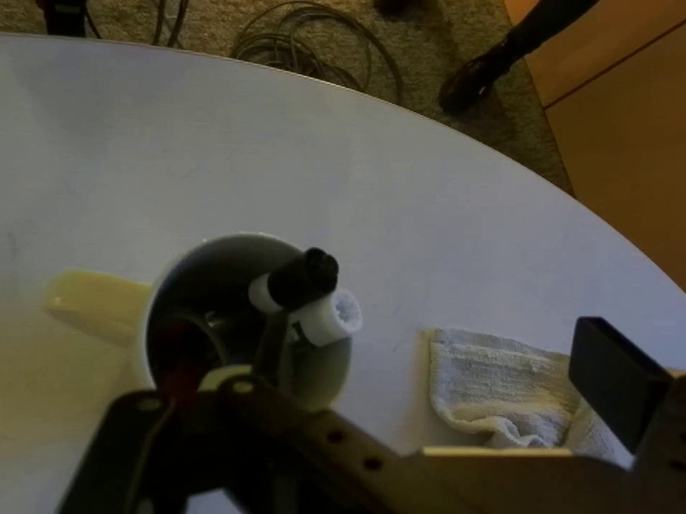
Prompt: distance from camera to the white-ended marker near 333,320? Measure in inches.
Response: 7.4 inches or so.

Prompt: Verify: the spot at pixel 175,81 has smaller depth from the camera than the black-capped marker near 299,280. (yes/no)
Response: no

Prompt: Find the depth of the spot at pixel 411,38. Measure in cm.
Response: Roughly 154.0 centimeters.

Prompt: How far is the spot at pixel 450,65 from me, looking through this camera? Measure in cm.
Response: 159.1 centimeters, roughly.

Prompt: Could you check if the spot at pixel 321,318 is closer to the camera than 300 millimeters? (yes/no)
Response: yes

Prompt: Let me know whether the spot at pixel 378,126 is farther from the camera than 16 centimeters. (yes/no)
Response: yes

